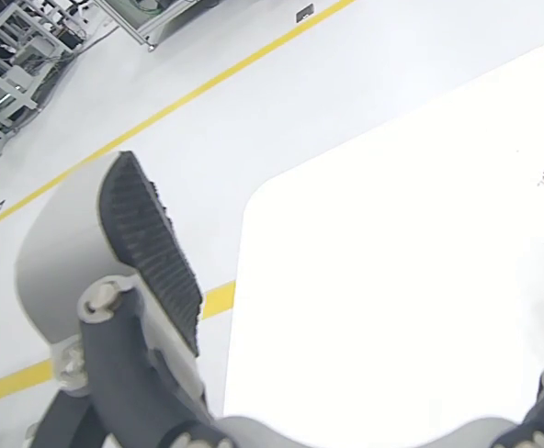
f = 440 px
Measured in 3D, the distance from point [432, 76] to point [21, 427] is 2.0 m.
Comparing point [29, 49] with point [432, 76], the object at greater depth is point [29, 49].
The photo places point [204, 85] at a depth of 2.5 m.
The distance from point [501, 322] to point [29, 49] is 5.5 m.
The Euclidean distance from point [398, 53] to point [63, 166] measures 2.5 m.
